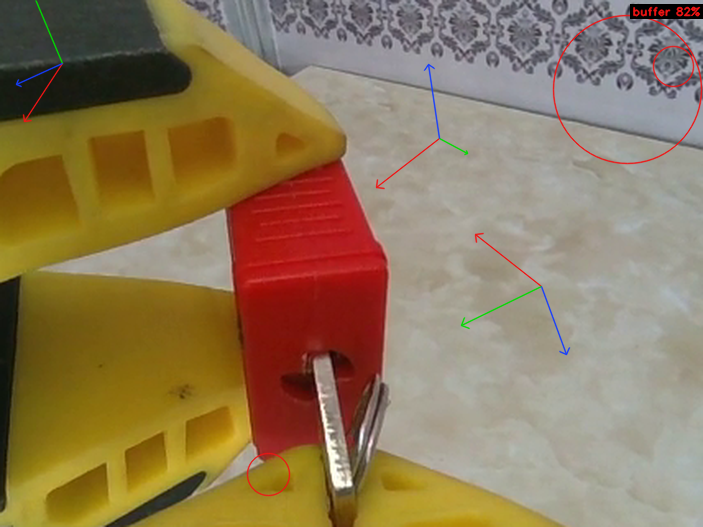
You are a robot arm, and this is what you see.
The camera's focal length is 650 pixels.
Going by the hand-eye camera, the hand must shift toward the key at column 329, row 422 up.
